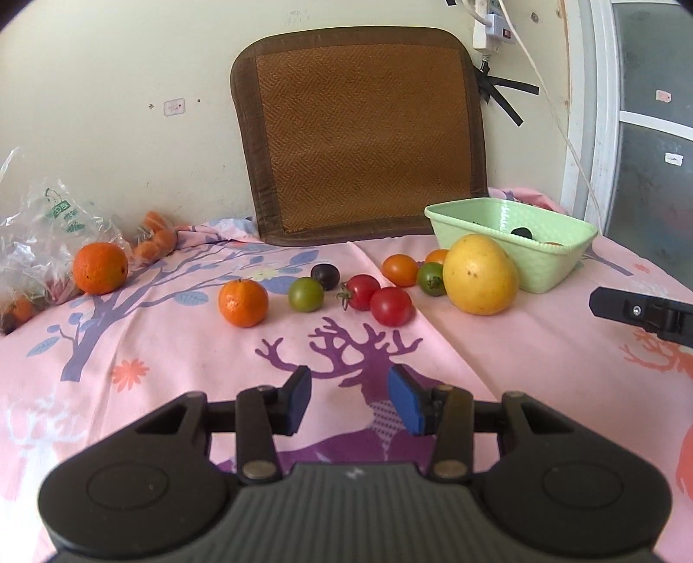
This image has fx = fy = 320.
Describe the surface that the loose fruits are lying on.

A pink printed cloth

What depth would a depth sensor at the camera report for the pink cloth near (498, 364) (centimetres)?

19.3 cm

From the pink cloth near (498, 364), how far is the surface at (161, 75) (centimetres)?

54.6 cm

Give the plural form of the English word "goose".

Geese

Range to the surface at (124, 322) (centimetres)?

23.6 cm

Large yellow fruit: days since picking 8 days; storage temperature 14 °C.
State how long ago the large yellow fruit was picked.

8 days ago

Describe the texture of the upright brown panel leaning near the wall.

Woven, with a darker border

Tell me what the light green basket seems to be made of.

Plastic

